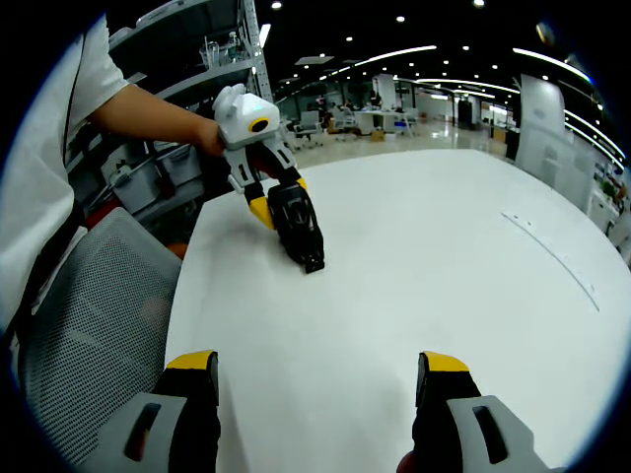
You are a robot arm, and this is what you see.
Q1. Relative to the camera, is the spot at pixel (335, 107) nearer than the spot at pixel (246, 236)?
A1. no

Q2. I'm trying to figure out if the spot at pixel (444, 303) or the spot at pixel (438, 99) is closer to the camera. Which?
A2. the spot at pixel (444, 303)

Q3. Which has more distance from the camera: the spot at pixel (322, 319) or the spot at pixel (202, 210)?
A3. the spot at pixel (202, 210)

